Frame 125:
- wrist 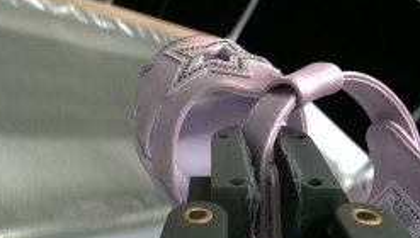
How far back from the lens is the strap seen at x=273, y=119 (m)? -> around 0.095 meters
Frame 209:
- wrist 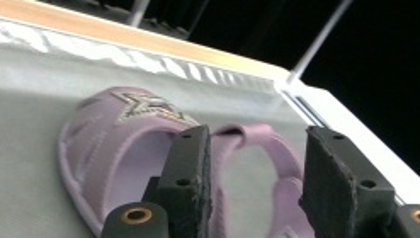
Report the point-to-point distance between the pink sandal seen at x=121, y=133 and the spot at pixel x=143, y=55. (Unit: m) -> around 0.171 meters
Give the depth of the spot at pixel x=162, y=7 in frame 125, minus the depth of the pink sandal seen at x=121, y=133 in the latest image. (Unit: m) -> 1.691 meters
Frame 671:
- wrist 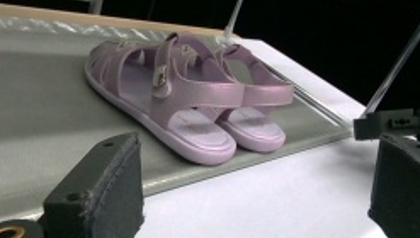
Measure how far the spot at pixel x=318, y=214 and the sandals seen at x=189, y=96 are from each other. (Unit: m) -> around 0.139 meters
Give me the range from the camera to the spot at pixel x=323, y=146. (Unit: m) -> around 0.397 meters
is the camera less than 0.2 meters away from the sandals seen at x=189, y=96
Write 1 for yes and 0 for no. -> 0
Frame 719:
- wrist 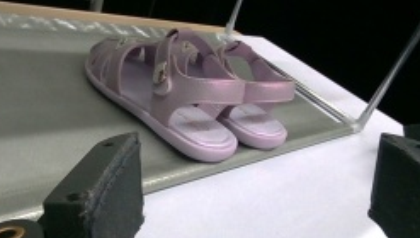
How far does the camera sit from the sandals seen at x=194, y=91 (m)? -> around 0.256 meters
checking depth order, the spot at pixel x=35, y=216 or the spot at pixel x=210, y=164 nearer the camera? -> the spot at pixel x=35, y=216
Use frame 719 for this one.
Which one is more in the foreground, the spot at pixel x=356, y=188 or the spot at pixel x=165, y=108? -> the spot at pixel x=165, y=108
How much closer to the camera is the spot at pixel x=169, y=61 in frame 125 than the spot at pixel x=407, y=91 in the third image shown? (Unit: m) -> 1.064 meters
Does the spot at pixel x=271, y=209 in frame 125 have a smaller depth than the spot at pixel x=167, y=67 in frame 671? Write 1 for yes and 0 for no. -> 1
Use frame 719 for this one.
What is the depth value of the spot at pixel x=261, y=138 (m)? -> around 0.311 meters
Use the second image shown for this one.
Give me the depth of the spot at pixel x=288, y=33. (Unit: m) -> around 1.550 meters
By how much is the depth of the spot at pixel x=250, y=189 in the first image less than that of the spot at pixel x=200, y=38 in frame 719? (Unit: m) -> 0.223 meters
